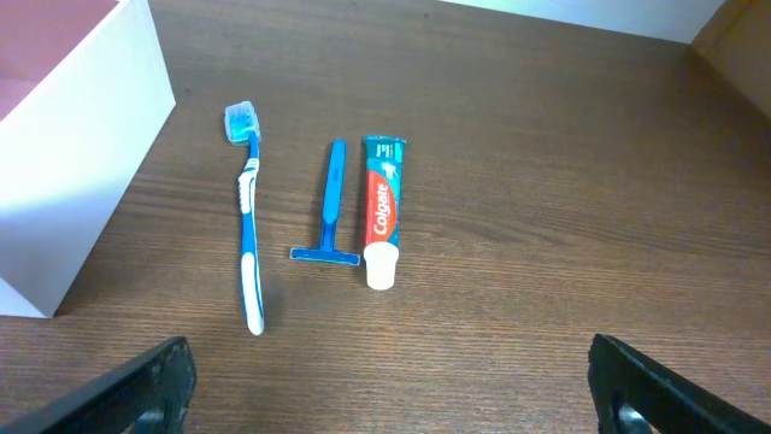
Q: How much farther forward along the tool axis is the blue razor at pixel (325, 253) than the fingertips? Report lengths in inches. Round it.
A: 6 in ahead.
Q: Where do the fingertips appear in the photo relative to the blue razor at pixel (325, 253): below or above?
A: In the photo, the fingertips are below the blue razor at pixel (325, 253).
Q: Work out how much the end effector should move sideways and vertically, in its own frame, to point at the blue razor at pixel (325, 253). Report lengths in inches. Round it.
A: It's 1 in left and 2 in down in the gripper's frame.
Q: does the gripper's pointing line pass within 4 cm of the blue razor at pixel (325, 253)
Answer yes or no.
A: No
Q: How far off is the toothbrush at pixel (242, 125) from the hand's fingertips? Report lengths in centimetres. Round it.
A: Approximately 26 cm.
